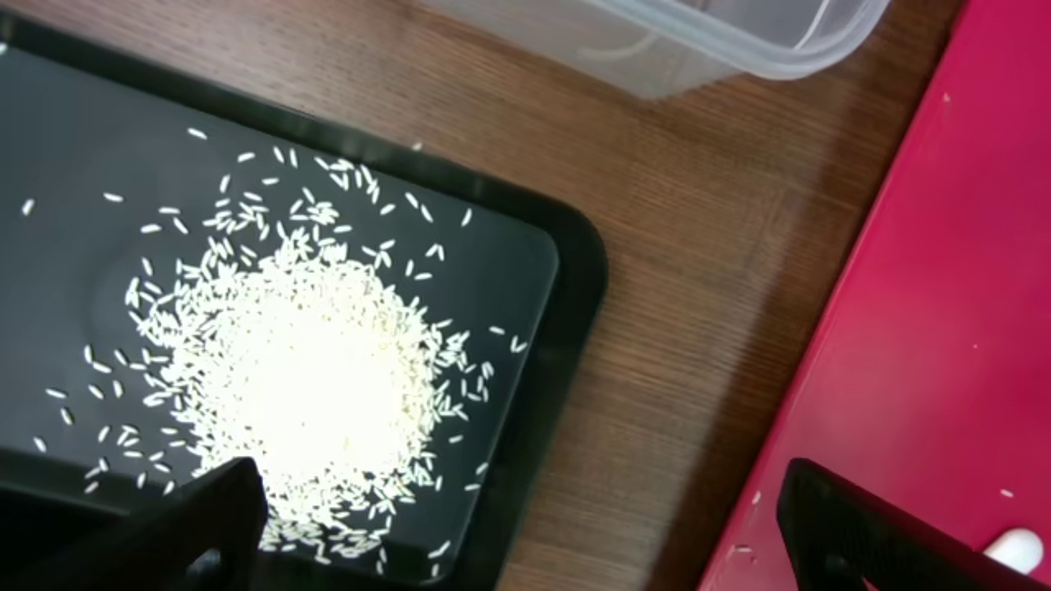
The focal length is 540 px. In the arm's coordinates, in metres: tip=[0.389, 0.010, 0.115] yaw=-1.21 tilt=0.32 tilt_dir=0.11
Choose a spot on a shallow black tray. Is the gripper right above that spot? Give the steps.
Shallow black tray: at (542, 224)
Where the gripper would land: (499, 335)
Offset right in the picture ≈ 0.017 m
Offset up in the picture ≈ 0.045 m
Picture right, in the arm's axes = (cos(yaw), sin(yaw)) = (cos(-1.21), sin(-1.21)) = (0.353, -0.936)
Picture up, in the arm's axes = (-sin(yaw), cos(yaw)) = (0.936, 0.353)
Move = offset right × picture right + offset up × picture up = 0.017 × (0.353, -0.936) + 0.045 × (0.936, 0.353) = (0.048, 0.000) m
New position = tip + move = (0.389, 0.010) + (0.048, 0.000) = (0.437, 0.010) m
Length of the move = √(0.048² + 0.000²) = 0.048 m
Lined up (within 0.02 m)? 0.048 ≥ 0.02, so no
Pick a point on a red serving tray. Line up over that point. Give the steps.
Red serving tray: at (917, 407)
Where the gripper would land: (499, 335)
Offset right in the picture ≈ 0.191 m
Offset up in the picture ≈ -0.037 m
Picture right, in the arm's axes = (cos(yaw), sin(yaw)) = (cos(-1.21), sin(-1.21)) = (0.353, -0.936)
Picture up, in the arm's axes = (-sin(yaw), cos(yaw)) = (0.936, 0.353)
Move = offset right × picture right + offset up × picture up = 0.191 × (0.353, -0.936) + (-0.037) × (0.936, 0.353) = (0.033, -0.192) m
New position = tip + move = (0.389, 0.010) + (0.033, -0.192) = (0.422, -0.182) m
Length of the move = √(0.033² + (-0.192)²) = 0.195 m
Lined up to begin with (within 0.02 m)? 0.195 ≥ 0.02, so no
